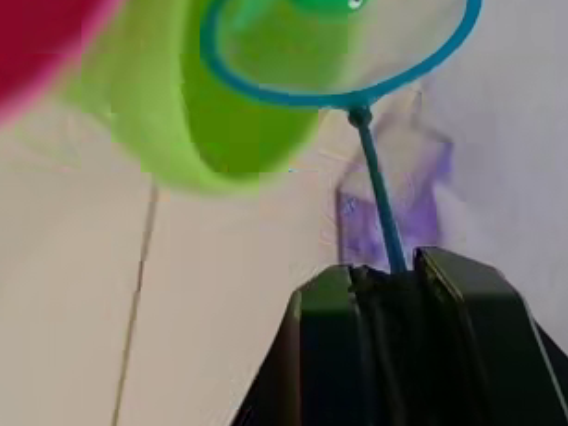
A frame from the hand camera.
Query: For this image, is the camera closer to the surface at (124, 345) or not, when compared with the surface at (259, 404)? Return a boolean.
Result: False
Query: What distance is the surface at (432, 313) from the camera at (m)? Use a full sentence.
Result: The camera is separated from the surface at (432, 313) by 0.075 m.
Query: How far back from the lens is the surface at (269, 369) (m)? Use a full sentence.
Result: The photo places the surface at (269, 369) at a depth of 0.069 m.
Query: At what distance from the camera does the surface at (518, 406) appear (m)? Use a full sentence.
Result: The range from the camera to the surface at (518, 406) is 0.060 m.
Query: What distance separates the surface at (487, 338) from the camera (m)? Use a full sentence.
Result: The range from the camera to the surface at (487, 338) is 0.066 m.
